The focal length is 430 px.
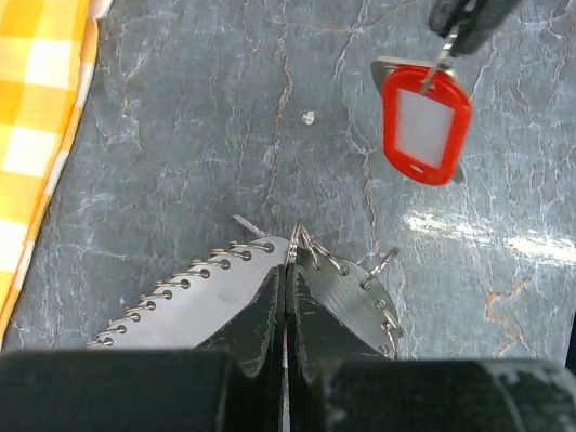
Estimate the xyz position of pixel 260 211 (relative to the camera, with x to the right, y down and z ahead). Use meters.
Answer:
(-0.014, -0.002, 0.219)

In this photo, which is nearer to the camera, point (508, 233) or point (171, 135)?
point (508, 233)

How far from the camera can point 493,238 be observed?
208 mm

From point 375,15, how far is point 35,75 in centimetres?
18.8

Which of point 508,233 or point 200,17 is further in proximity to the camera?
point 200,17

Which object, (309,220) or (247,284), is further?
(309,220)

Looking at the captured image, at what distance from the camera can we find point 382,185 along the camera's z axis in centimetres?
21.6

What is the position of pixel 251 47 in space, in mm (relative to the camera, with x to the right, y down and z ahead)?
(-20, -93, 234)

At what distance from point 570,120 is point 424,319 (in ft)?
0.415

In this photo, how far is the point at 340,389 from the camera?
0.032m

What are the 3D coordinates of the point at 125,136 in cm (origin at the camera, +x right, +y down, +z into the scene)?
(-8.8, -4.3, 23.1)

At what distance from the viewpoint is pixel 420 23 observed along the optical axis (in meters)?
0.229

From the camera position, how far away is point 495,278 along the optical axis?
20.5 centimetres

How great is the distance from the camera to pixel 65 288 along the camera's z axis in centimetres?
22.0

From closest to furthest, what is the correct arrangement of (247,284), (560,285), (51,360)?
(51,360), (247,284), (560,285)

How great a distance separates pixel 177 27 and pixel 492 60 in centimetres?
17.2

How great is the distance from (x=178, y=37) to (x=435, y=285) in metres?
0.192

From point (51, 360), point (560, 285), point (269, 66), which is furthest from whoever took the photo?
point (269, 66)

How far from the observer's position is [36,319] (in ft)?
0.717

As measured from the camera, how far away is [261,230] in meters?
0.217

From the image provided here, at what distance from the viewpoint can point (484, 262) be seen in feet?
0.677

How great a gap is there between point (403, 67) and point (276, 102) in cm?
13.7

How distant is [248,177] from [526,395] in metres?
0.198
